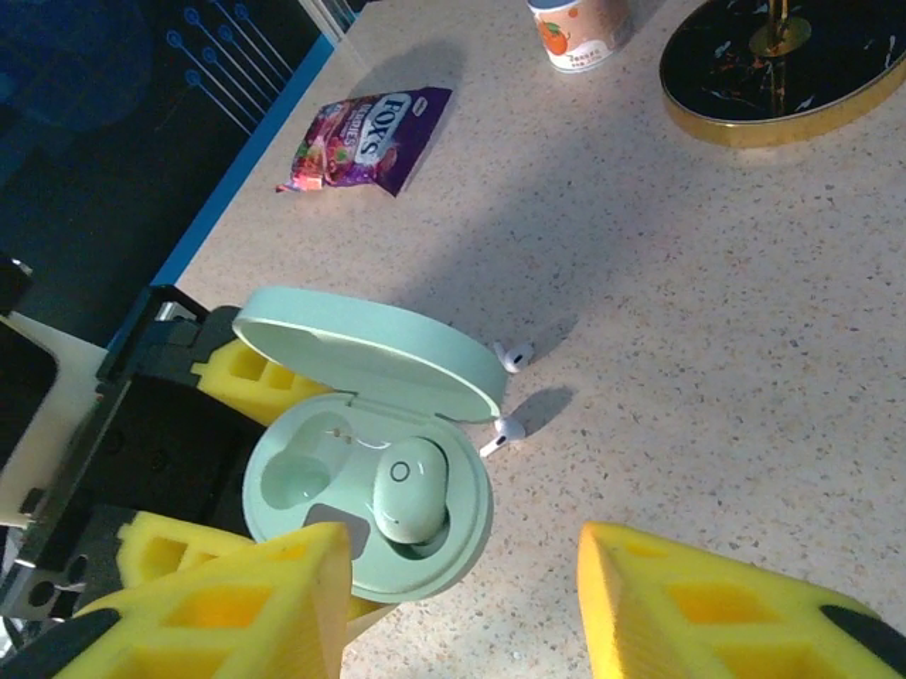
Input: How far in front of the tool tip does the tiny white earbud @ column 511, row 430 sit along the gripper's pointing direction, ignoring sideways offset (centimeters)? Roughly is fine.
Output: 21 centimeters from the fingertips.
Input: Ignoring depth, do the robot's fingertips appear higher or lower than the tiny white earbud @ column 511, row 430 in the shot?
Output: In the shot, the robot's fingertips appear lower than the tiny white earbud @ column 511, row 430.
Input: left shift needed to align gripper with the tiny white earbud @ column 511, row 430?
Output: no
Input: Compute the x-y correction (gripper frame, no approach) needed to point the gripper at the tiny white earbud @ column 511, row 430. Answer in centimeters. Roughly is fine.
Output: Move 3 centimeters to the right and 13 centimeters down.
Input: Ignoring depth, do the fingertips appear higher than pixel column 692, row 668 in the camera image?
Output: Yes.
